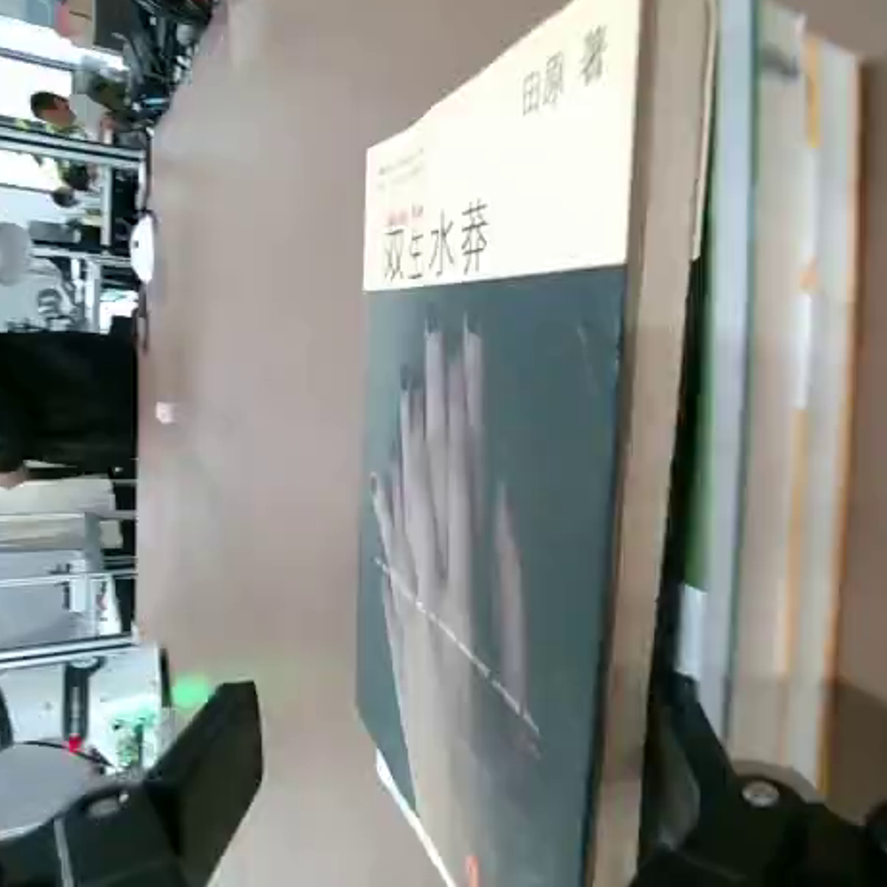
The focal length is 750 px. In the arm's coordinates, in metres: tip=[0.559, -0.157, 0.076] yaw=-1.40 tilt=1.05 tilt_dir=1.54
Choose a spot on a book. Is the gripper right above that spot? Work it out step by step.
Book: at (501, 522)
Going straight down, the gripper lands at: (525, 678)
Error right in the image ≈ -0.010 m
Error up in the image ≈ 0.034 m
Image right, in the arm's axes = (cos(yaw), sin(yaw)) = (cos(-1.40), sin(-1.40)) = (0.170, -0.985)
Image up, in the arm's axes = (-sin(yaw), cos(yaw)) = (0.985, 0.170)
Move = error right × image right + error up × image up = -0.010 × (0.170, -0.985) + 0.034 × (0.985, 0.170) = (0.032, 0.016) m
Target = tip + move = (0.559, -0.157) + (0.032, 0.016) = (0.591, -0.141) m
Distance to move = √(0.032² + 0.016²) = 0.036 m
Lined up (within 0.02 m)? 0.036 ≥ 0.02, so no
